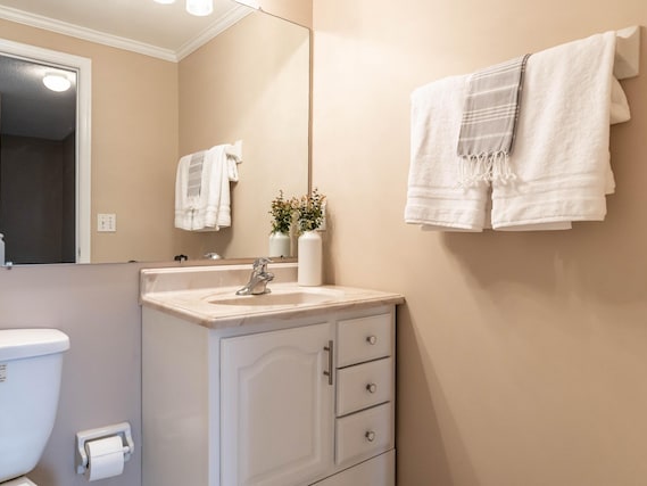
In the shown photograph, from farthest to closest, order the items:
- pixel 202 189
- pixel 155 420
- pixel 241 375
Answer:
pixel 202 189 → pixel 155 420 → pixel 241 375

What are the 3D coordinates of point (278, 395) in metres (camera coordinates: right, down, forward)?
(-0.13, 0.42, 1.18)

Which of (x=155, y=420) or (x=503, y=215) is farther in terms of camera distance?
(x=155, y=420)

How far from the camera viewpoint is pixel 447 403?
1.39 m

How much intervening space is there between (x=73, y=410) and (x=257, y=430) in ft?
1.97

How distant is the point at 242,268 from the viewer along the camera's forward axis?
1631 mm

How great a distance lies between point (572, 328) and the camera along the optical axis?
1131 millimetres

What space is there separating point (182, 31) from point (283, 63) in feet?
1.46

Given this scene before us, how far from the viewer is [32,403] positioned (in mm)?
1079

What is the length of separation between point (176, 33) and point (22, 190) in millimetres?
739

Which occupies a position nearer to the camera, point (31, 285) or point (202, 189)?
point (31, 285)

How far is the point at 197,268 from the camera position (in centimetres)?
153

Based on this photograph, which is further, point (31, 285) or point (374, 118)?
point (374, 118)

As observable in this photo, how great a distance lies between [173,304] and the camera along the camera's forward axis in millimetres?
1224

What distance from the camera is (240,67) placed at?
5.55 feet

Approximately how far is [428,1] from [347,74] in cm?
39

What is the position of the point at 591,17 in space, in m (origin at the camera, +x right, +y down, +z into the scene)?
(0.66, -0.56, 1.09)

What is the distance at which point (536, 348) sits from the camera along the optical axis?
1.20 m

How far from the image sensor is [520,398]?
1.23 meters

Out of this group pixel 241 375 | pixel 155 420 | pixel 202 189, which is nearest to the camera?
pixel 241 375

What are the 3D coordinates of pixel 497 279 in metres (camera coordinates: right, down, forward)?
(0.50, 0.11, 1.27)

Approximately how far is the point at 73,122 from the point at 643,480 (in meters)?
1.78

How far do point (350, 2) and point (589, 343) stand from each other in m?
1.45
